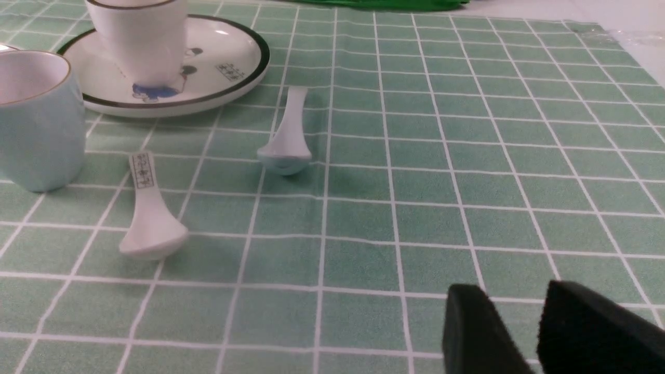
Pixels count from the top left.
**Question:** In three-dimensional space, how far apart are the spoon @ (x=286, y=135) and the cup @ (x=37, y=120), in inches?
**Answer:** 6.5in

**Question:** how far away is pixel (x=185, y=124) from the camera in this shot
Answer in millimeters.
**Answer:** 397mm

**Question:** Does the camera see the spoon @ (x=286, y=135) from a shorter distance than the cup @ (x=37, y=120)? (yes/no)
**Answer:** no

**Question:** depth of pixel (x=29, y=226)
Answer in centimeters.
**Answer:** 30.5cm

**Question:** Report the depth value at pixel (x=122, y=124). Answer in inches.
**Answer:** 15.5in

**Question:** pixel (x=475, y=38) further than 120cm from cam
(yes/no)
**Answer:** no

